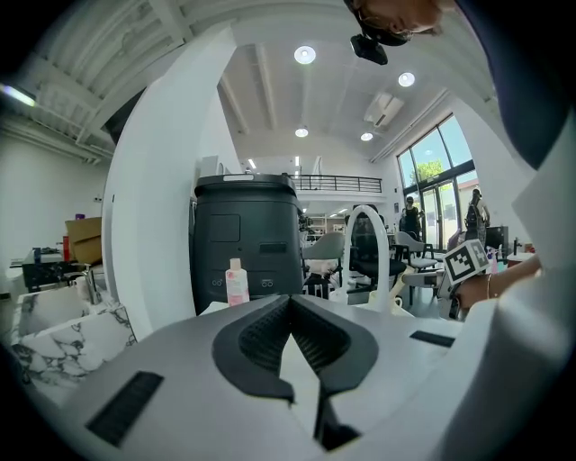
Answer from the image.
- pixel of the arched faucet: <382, 257>
